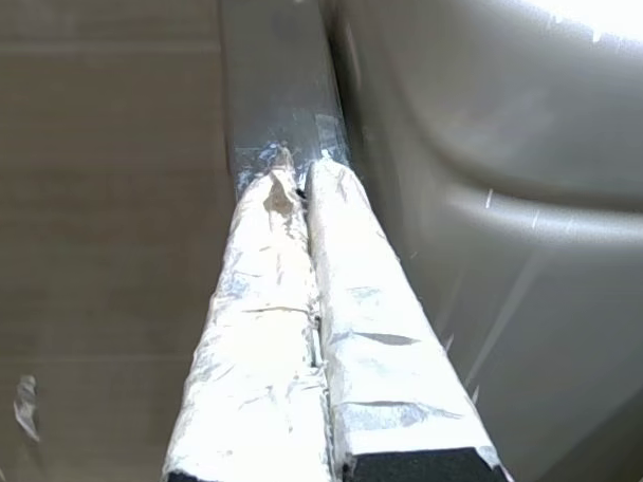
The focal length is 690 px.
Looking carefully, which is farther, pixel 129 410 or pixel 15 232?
pixel 129 410

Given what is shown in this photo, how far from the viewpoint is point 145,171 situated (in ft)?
1.441

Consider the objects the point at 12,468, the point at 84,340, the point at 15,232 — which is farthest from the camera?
the point at 12,468

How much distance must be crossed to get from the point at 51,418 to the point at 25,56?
0.418 metres

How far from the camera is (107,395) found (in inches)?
25.13

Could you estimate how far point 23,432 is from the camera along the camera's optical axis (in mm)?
667

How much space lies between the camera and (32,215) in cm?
45.3

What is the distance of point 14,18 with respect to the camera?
0.345 meters

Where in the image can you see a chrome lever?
(281,69)

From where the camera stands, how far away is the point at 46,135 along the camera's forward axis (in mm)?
405

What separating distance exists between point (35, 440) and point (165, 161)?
40.5cm

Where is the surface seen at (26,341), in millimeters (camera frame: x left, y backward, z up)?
(254, -561, -87)

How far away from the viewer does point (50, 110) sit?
0.392m

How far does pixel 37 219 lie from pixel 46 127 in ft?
0.275

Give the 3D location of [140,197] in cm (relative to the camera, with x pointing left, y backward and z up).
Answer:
(12.5, -45.6, 3.0)

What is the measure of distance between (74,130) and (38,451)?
0.443 m

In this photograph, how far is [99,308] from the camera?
1.773 feet
